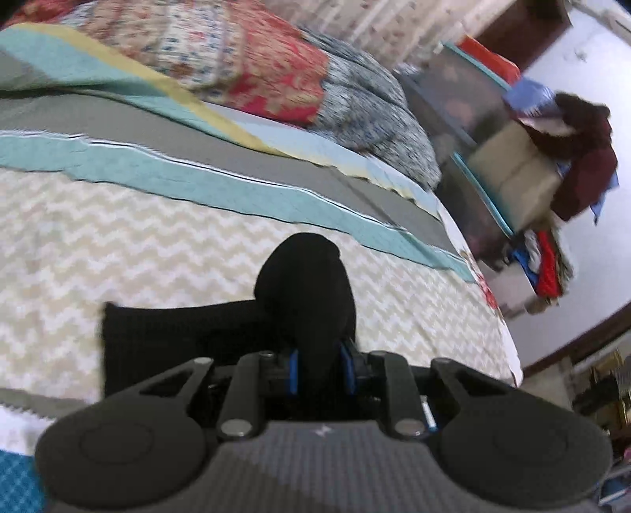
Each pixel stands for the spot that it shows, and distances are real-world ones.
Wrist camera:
What distance is there between the point at [126, 226] and the point at [146, 365]? Round it.
0.17 metres.
When you look at this picture and think about how far things are from the camera, which would you say is nearer, the point at [146, 365] or the point at [423, 354]?
The point at [146, 365].
The point at [126, 226] and the point at [373, 163]: which is further from the camera?
The point at [373, 163].
How far away does the point at [144, 159] sit from the point where this was shot? Round it.
0.34 metres.
